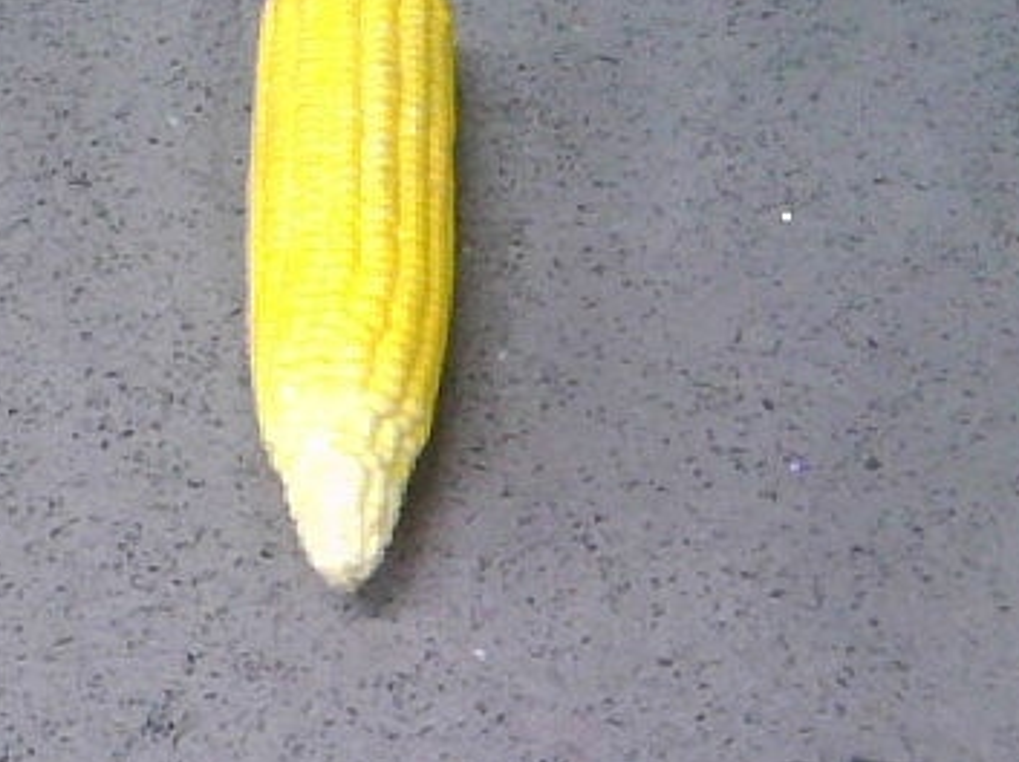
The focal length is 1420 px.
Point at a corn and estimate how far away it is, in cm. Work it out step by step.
Pixel: (353, 93)
Opposite edges: (249, 257), (451, 261)
Size in the image = sqrt((451 - 249)^2 + (261 - 257)^2) = 202 px
Actual size: about 4.5 cm
Depth = focal length * actual size / size in the image = 1420 * 4.5 / 202 = 31.6 cm
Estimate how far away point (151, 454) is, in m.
0.326
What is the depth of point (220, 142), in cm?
38.7
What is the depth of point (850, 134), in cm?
38.6
